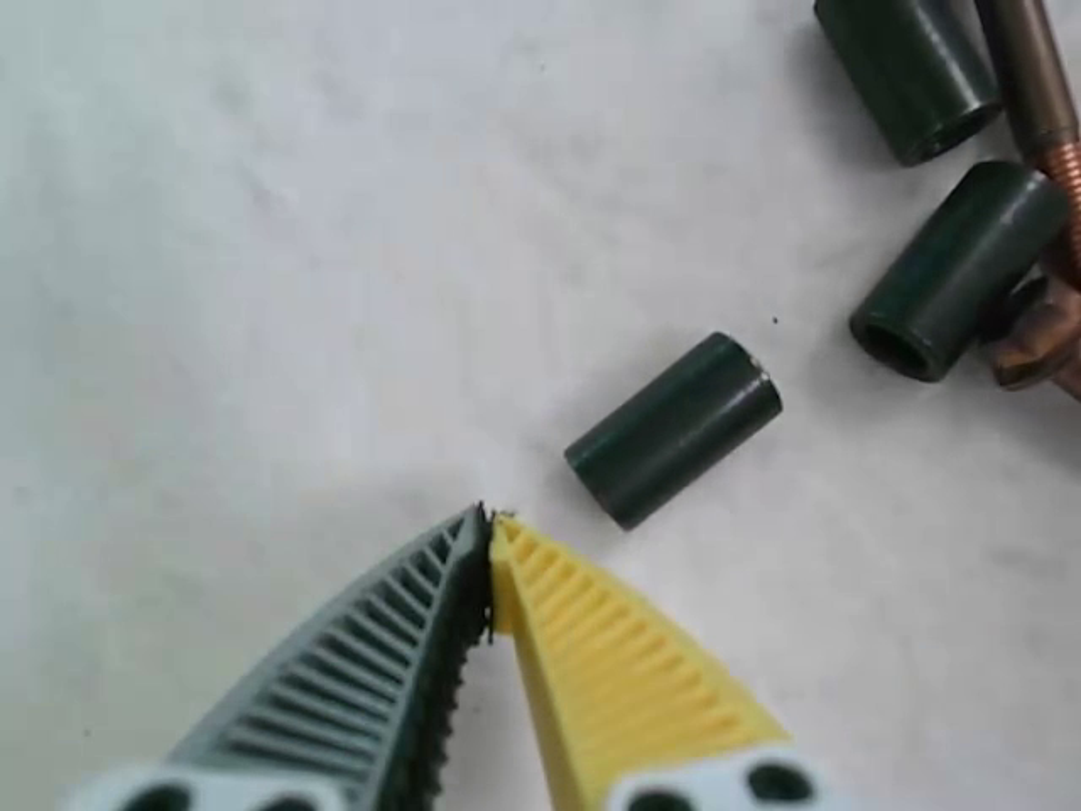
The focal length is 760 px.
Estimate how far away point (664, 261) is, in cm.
15.2
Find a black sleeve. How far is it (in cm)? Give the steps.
Position in the image: (671, 431)
Edges: (591, 495), (758, 363)
Size in pixels = sqrt((758 - 591)^2 + (495 - 363)^2) = 213 px
Real size ≈ 3.8 cm
Depth = focal length * real size / size in pixels = 760 * 3.8 / 213 = 13.6 cm
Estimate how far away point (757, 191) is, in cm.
15.3
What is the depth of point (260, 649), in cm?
15.0
